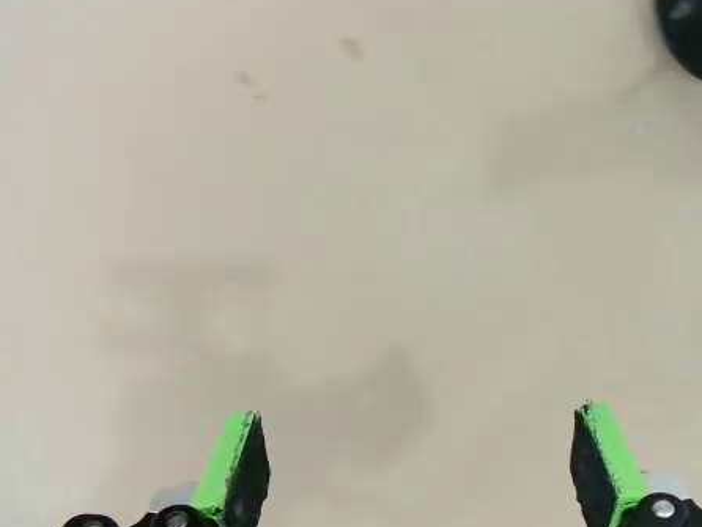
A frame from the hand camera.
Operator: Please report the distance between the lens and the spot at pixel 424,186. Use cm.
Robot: 29.0 centimeters
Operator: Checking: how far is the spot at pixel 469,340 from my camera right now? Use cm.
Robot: 29.4 centimeters
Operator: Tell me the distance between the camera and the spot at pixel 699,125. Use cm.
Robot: 29.6 centimeters
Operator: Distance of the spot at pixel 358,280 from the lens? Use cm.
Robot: 29.0 centimeters
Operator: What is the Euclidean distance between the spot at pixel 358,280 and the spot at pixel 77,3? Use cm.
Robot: 22.3 centimeters
